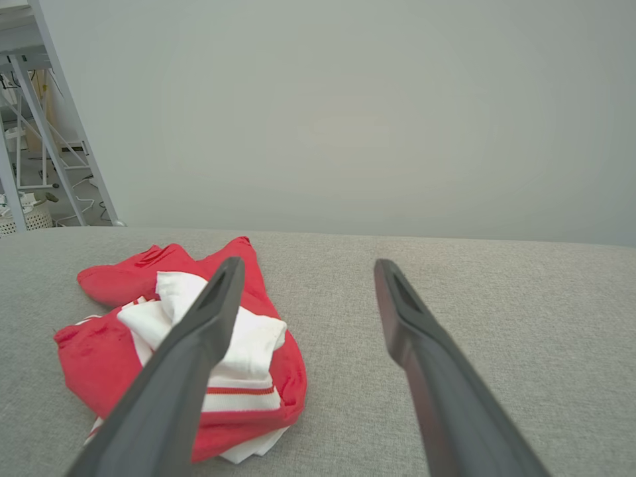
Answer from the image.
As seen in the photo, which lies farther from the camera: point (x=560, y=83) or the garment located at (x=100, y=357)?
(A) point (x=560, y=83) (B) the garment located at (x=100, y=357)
A
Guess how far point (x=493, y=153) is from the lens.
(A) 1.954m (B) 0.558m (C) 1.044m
B
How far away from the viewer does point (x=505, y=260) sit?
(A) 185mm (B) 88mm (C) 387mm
C
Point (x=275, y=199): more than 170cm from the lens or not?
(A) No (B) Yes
A
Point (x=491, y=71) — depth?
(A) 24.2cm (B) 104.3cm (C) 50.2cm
C
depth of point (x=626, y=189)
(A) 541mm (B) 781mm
A
